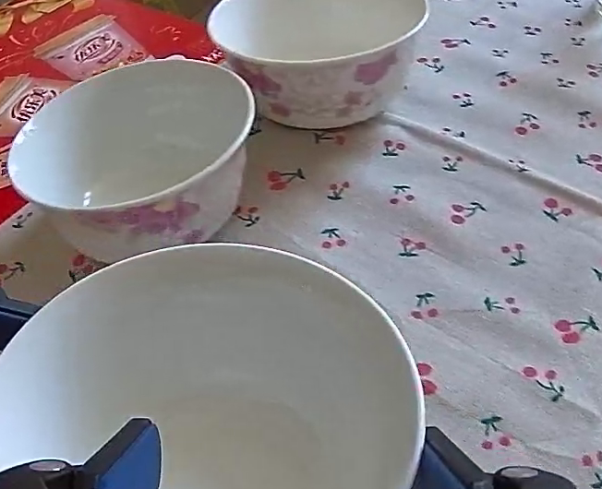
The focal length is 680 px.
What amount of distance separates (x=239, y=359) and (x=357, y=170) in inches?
6.37

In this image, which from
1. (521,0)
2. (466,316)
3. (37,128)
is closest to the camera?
(466,316)

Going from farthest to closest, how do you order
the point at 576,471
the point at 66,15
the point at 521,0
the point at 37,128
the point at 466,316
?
the point at 66,15, the point at 521,0, the point at 37,128, the point at 466,316, the point at 576,471

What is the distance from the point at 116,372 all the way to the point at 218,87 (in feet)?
0.55

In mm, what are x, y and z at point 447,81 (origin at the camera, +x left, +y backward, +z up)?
(-81, -368, 90)

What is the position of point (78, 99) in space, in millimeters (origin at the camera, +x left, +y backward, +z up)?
(105, -312, 70)

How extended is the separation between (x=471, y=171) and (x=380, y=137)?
0.05 m

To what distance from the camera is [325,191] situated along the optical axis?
31.5cm

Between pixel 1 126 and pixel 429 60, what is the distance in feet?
0.96

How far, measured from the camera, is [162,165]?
32.6 cm

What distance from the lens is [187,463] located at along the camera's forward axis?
6.77 inches

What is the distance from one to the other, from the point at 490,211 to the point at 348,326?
0.507 feet

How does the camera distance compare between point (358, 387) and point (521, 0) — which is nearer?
point (358, 387)

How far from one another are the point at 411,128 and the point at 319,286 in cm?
19.4

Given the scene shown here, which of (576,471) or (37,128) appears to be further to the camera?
(37,128)

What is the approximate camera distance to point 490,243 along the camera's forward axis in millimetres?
280

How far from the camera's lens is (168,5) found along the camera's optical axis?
1337mm

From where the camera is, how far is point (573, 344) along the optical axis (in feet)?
0.79

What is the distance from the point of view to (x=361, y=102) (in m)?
0.32

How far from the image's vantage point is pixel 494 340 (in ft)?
0.81

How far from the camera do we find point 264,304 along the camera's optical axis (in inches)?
6.83

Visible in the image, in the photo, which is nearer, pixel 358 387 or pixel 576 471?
pixel 358 387

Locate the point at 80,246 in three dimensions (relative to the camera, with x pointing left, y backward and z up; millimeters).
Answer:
(91, -274, 0)
